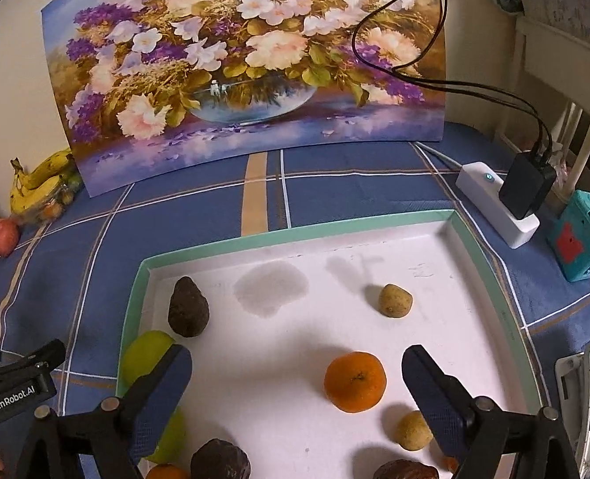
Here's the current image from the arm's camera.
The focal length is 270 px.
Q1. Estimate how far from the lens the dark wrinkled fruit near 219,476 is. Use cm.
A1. approximately 10.2 cm

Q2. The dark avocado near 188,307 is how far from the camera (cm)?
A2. approximately 17.9 cm

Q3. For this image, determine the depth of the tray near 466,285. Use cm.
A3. approximately 19.5 cm

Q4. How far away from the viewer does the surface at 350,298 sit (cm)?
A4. approximately 20.2 cm

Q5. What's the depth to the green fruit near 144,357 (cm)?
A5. approximately 14.9 cm

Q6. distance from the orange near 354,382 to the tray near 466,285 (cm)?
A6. approximately 13.6 cm

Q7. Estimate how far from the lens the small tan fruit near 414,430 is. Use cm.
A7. approximately 11.6 cm

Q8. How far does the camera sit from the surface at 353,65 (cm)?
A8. approximately 29.6 cm

